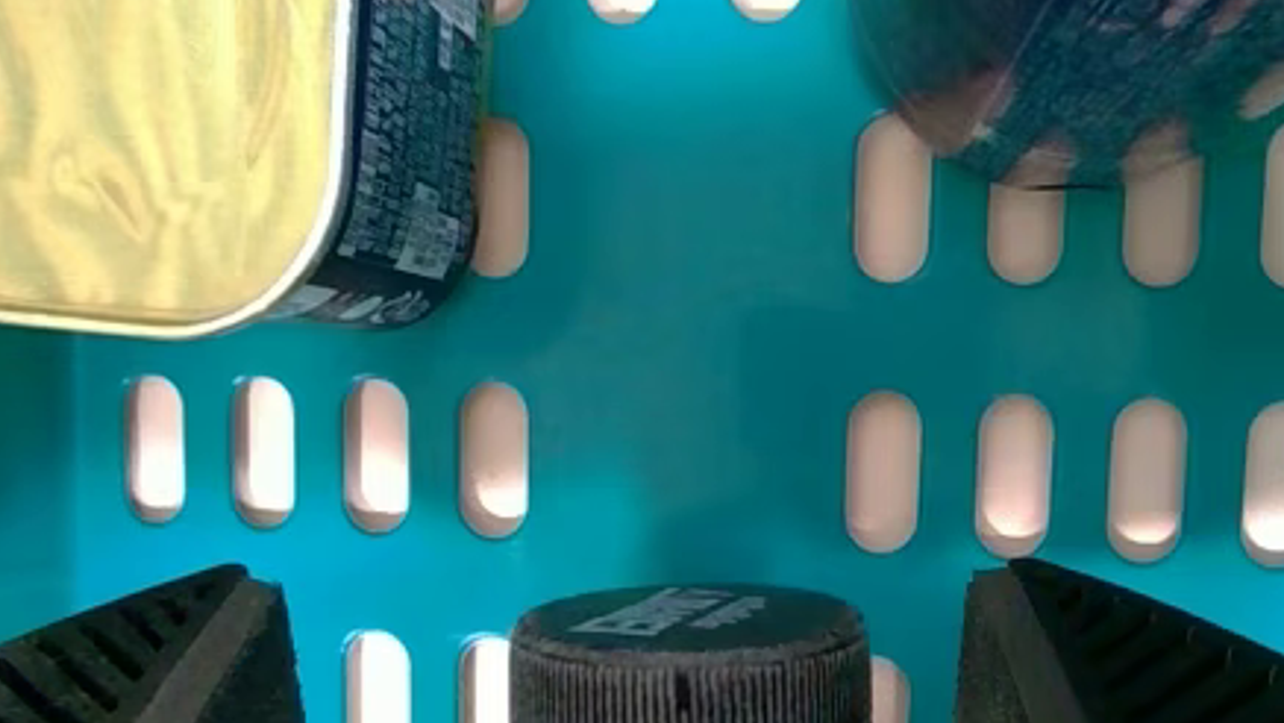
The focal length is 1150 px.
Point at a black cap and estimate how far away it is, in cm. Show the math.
Position in the image: (683, 703)
Edges: (512, 708), (868, 708)
Apparent size = 868 - 512 = 356 px
Real size ≈ 3.7 cm
Depth = focal length · real size / apparent size = 1150 · 3.7 / 356 = 12.0 cm
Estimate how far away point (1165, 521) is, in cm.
15.8
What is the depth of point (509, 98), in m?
0.161
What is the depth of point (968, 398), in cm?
15.9
